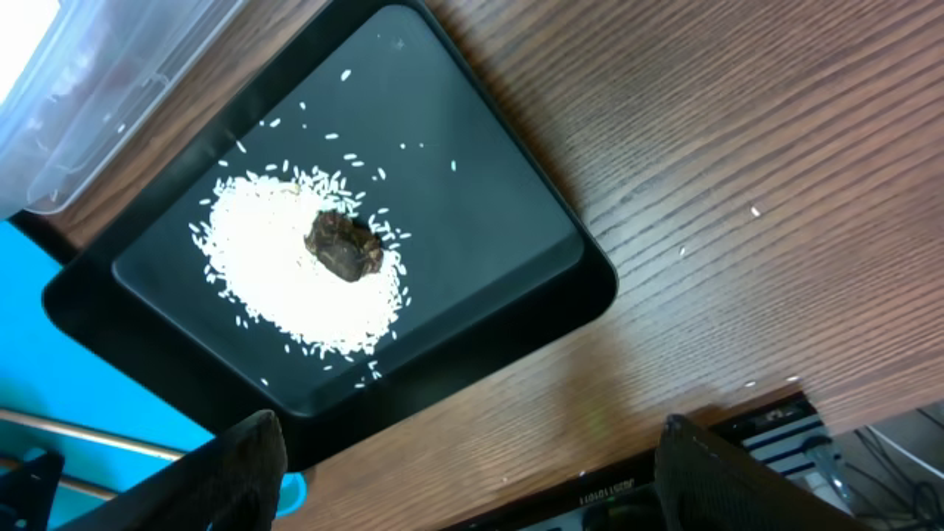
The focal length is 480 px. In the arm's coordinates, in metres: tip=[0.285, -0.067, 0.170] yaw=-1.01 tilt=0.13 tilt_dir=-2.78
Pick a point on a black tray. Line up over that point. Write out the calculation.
Black tray: at (509, 279)
Where the gripper would land: (478, 151)
Offset right in the image ~ 0.020 m
Offset up in the image ~ -0.077 m
Image right, in the arm's axes = (cos(yaw), sin(yaw)) = (cos(-1.01), sin(-1.01)) = (0.532, -0.847)
Image up, in the arm's axes = (-sin(yaw), cos(yaw)) = (0.847, 0.532)
Move = offset right * image right + offset up * image up = 0.020 * (0.532, -0.847) + (-0.077) * (0.847, 0.532) = (-0.055, -0.058) m
New position = tip + move = (0.285, -0.067) + (-0.055, -0.058) = (0.230, -0.125) m
Length of the move = sqrt((-0.055)**2 + (-0.058)**2) = 0.080 m
Lined up to begin with (within 0.02 m)? 0.080 >= 0.02, so no
